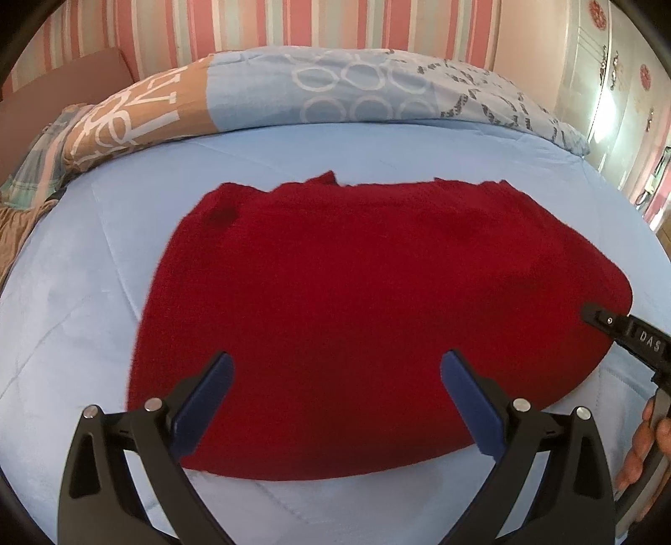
Query: Is point x=423, y=371 or point x=486, y=131 the nearer one?
Result: Point x=423, y=371
Query: Is point x=469, y=185 or point x=394, y=398 the nearer one?
Result: Point x=394, y=398
Query: Is point x=248, y=347 or point x=220, y=150 the nearer one?
Result: Point x=248, y=347
Query: What distance separates point x=257, y=231 from the camera? No need to be exact. Don't use digits.
Result: Twenty-one centimetres
Query: Please determine how far apart point x=220, y=150 and point x=248, y=347 are. No need to be exact. Don't use digits.
Result: Forty-one centimetres
Query: How far off is point x=423, y=371 from point x=257, y=231? No need to be exact. Don't use digits.
Result: Seventeen centimetres
